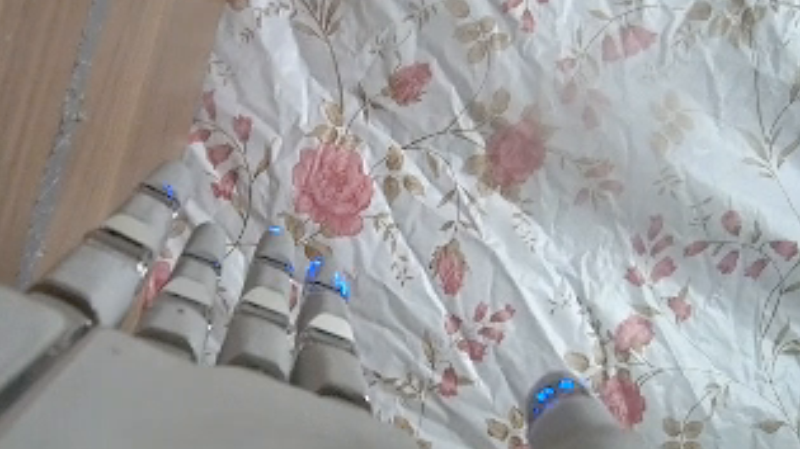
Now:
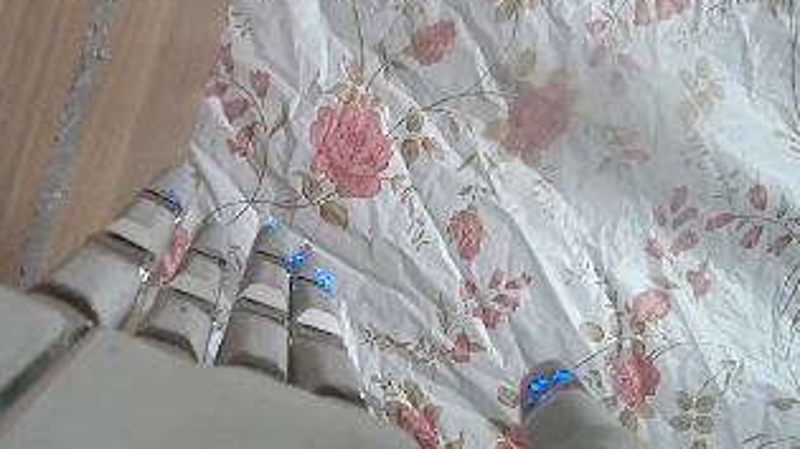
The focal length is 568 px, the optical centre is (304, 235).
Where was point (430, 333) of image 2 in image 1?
[417, 368]
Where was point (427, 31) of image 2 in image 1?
[404, 73]
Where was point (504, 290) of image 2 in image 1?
[488, 323]
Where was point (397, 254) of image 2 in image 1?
[382, 291]
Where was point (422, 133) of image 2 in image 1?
[403, 171]
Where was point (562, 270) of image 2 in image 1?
[545, 300]
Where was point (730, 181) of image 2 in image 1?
[703, 208]
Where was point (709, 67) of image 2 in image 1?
[677, 99]
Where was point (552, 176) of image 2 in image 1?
[531, 209]
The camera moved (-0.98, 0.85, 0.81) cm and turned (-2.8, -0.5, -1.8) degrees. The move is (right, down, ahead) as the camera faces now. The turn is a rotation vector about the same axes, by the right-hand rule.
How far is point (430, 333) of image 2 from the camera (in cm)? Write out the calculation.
Same point in image 1: (417, 368)
Lens distortion: small, but non-square pixels can throw off triangulation
Depth ≈ 52.1 cm
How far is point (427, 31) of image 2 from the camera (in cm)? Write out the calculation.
Same point in image 1: (404, 73)
Lens distortion: small, but non-square pixels can throw off triangulation
Depth ≈ 51.9 cm
